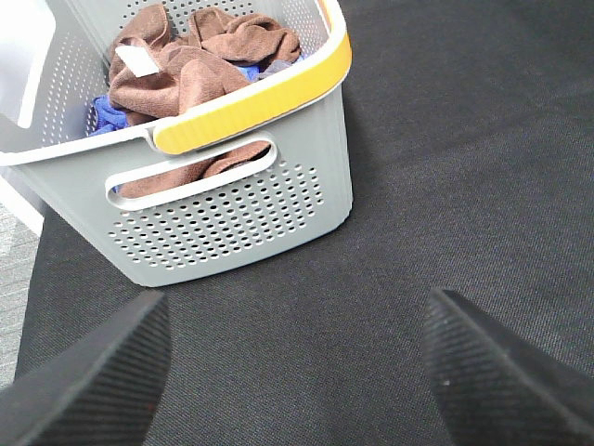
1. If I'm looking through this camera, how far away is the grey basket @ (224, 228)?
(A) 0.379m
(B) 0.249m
A
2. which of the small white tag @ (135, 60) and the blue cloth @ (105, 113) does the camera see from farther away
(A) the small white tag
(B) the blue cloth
B
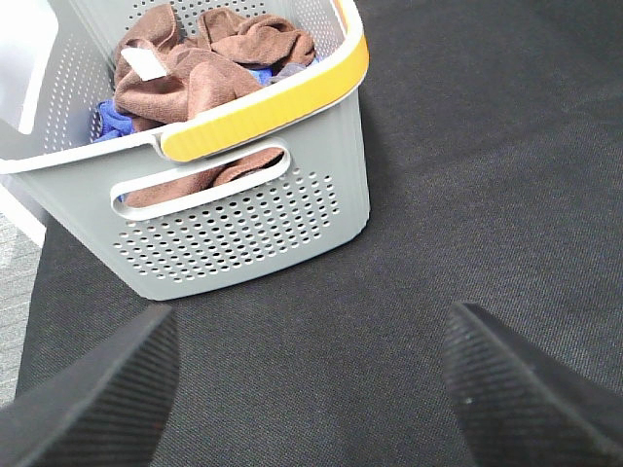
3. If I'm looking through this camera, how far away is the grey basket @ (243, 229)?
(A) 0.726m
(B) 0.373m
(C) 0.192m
B
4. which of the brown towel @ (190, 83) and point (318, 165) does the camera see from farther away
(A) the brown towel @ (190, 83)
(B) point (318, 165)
A
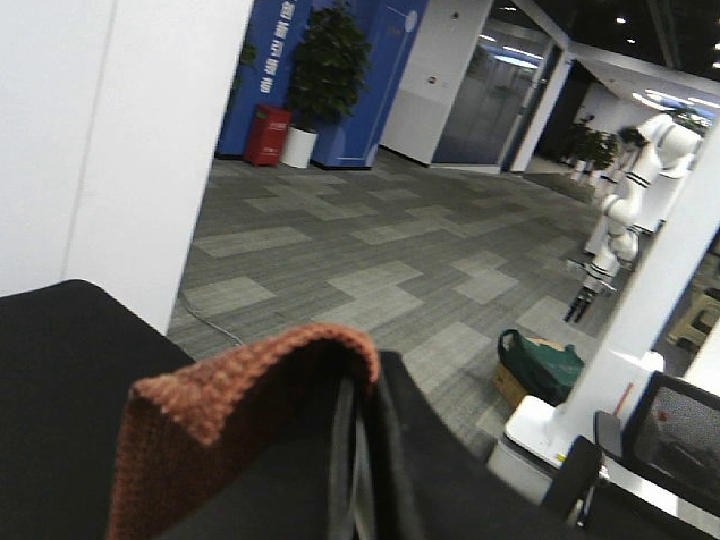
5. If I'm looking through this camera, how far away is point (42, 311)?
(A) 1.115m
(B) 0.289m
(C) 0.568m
A
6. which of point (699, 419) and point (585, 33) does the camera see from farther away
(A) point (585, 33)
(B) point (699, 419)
A
